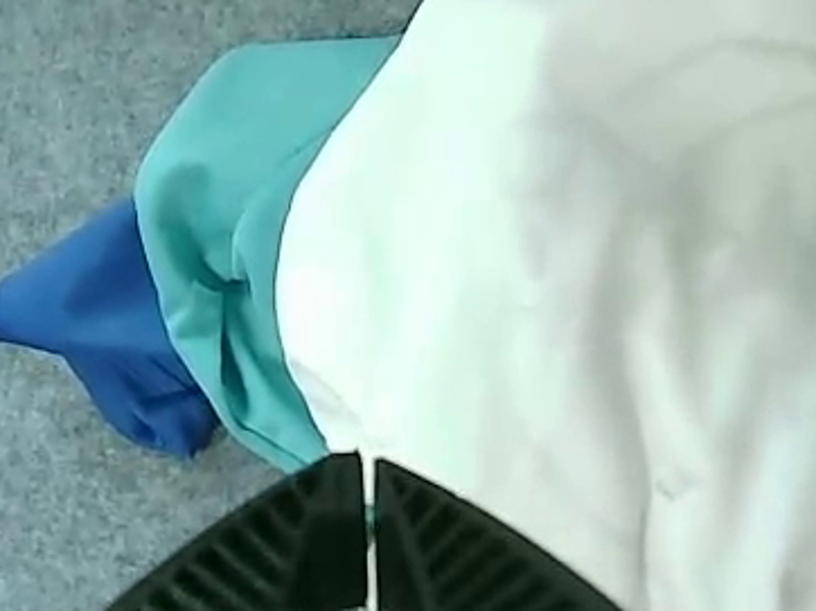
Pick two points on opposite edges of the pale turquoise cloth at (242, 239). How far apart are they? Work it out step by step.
Physical size ~ 10.9 cm
Opposite edges: (214, 404), (277, 44)
Size in the image = sqrt((277 - 214)**2 + (404 - 44)**2) = 365 px
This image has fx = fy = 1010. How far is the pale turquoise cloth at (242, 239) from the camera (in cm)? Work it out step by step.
Depth = focal length * physical size / size in the image = 1010 * 10.9 / 365 = 30.2 cm
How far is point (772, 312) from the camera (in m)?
0.23
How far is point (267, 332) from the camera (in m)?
0.30
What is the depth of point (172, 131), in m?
0.29
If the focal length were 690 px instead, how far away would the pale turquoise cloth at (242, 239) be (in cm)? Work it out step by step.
Depth = focal length * physical size / size in the image = 690 * 10.9 / 365 = 20.6 cm
